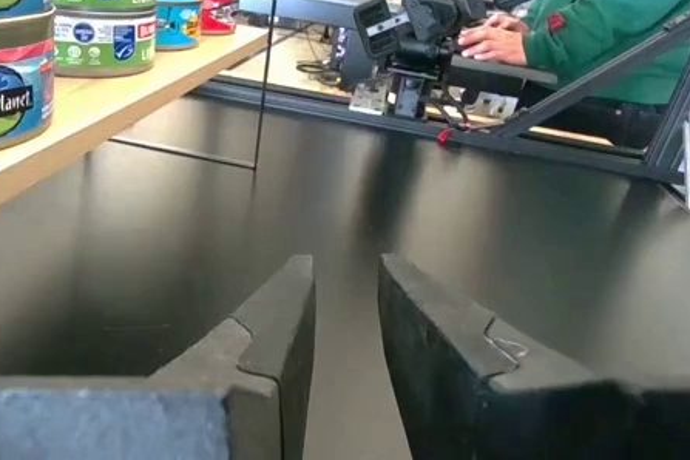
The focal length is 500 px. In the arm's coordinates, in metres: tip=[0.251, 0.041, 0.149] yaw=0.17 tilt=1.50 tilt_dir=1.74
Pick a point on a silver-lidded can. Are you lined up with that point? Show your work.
Silver-lidded can: at (104, 40)
Where the gripper would land if lowered vertically: below the picture
Error right in the picture ≈ -0.118 m
Error up in the picture ≈ 0.175 m
Picture right, in the arm's axes = (cos(yaw), sin(yaw)) = (cos(0.17), sin(0.17)) = (0.986, 0.169)
Picture up, in the arm's axes = (-sin(yaw), cos(yaw)) = (-0.169, 0.986)
Move = error right * picture right + error up * picture up = -0.118 * (0.986, 0.169) + 0.175 * (-0.169, 0.986) = (-0.146, 0.153) m
Goal = tip + move = (0.251, 0.041) + (-0.146, 0.153) = (0.105, 0.194) m
Distance to move = sqrt((-0.146)^2 + 0.153^2) = 0.211 m
Lined up (within 0.02 m)? 0.211 >= 0.02, so no
